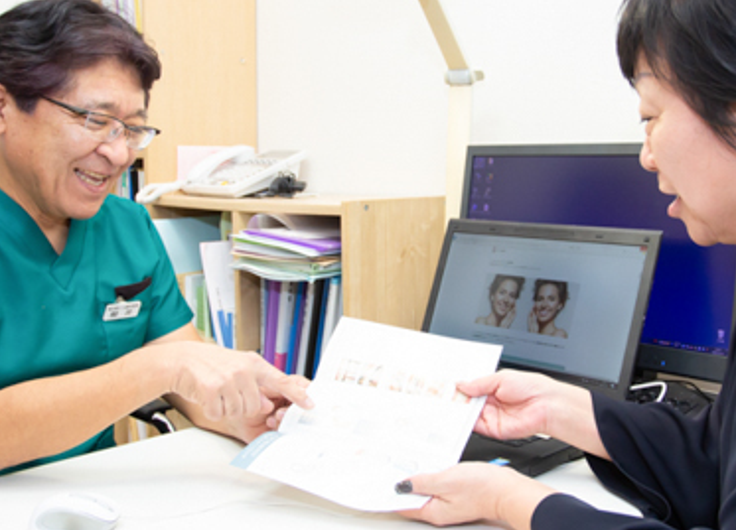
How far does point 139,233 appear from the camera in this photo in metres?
1.40

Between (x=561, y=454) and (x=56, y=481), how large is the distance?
72 cm

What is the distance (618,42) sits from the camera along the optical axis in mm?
840

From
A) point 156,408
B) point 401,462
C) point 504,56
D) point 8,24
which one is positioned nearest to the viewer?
point 401,462

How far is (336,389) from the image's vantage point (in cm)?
106

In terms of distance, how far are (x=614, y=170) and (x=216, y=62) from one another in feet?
4.38

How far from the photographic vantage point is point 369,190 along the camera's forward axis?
2.12 metres

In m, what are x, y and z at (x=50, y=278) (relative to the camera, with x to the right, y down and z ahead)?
(-0.51, 0.02, 1.21)

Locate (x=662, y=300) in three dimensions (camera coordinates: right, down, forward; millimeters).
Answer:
(564, 68, 1382)

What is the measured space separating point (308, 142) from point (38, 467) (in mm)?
1396

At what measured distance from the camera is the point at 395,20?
204 cm

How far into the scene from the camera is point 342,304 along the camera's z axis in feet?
5.13

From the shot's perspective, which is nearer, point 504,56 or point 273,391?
point 273,391

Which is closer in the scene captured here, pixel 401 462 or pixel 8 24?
pixel 401 462

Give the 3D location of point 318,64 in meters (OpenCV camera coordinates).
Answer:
(-0.15, -0.60, 2.22)

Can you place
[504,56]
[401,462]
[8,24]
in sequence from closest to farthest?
[401,462] < [8,24] < [504,56]

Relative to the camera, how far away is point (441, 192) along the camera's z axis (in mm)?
1992

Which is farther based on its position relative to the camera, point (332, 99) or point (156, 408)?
point (332, 99)

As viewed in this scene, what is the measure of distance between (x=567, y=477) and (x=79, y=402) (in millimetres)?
686

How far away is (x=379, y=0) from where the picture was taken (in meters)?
2.07

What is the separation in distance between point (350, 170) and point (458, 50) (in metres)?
0.67

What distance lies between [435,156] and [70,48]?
104 centimetres

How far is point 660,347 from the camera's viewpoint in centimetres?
138
